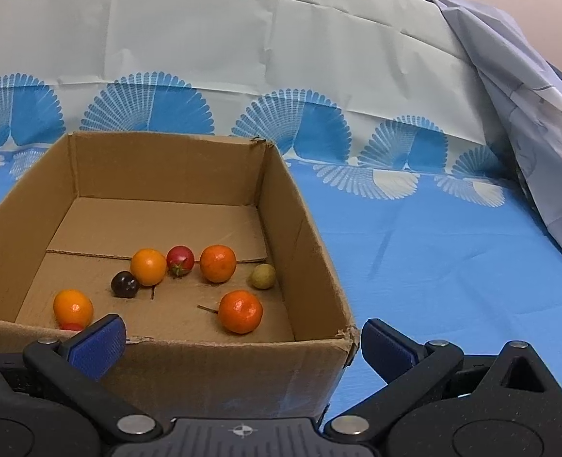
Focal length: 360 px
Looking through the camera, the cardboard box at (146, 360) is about 18.0 cm away.
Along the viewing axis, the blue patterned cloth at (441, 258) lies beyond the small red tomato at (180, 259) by 16.6 cm.
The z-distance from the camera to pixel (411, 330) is 38.7 cm.
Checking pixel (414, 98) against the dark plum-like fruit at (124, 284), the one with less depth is the dark plum-like fruit at (124, 284).
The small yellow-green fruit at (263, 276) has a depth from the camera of 36.5 cm.
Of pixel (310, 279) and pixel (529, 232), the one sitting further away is pixel (529, 232).
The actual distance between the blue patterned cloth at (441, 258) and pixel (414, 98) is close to 43.1 cm.
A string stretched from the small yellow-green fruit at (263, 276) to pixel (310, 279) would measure 8.6 cm.
